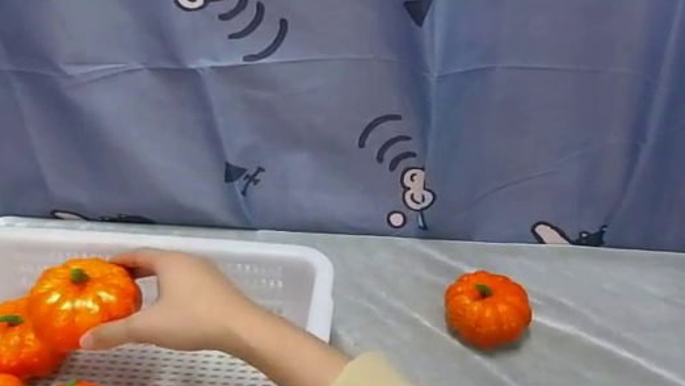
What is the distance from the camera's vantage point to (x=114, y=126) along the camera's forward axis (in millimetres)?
691

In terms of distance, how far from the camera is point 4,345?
557 mm

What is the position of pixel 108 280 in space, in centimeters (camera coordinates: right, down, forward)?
(-18.5, 7.6, 51.8)

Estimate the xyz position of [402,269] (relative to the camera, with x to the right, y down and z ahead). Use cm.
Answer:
(6.8, 9.4, 71.4)

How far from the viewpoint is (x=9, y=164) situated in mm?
730

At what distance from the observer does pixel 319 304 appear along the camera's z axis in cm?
53.9

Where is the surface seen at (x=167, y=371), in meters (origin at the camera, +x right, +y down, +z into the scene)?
(-0.160, 0.181, 0.604)

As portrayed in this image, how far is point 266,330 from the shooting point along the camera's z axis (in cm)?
42.8

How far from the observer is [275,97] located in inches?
27.24

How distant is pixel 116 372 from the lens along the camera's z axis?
60.4 cm

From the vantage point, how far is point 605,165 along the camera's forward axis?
26.96 inches

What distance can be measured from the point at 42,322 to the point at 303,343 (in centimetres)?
20.7

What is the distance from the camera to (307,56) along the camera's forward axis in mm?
659

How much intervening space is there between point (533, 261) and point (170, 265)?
432mm
